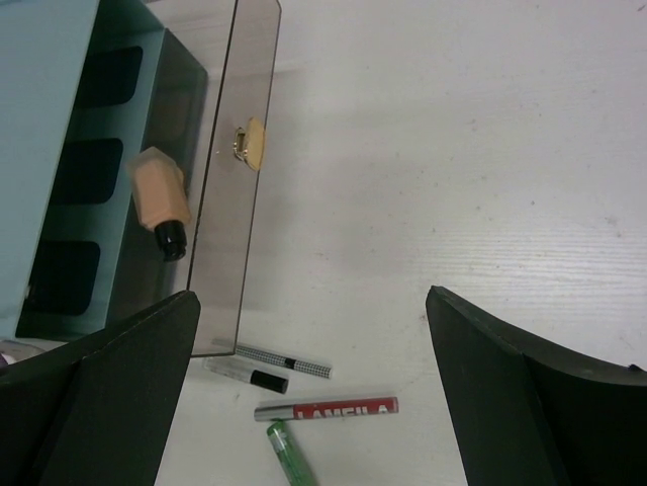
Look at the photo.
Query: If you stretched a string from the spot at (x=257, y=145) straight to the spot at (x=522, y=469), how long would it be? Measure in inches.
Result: 10.9
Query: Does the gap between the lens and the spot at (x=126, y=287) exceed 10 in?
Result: yes
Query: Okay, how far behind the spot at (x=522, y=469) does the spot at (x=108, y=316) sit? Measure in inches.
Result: 10.8
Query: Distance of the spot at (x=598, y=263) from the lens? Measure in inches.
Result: 12.7
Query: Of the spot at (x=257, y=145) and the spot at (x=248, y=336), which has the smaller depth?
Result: spot at (x=257, y=145)
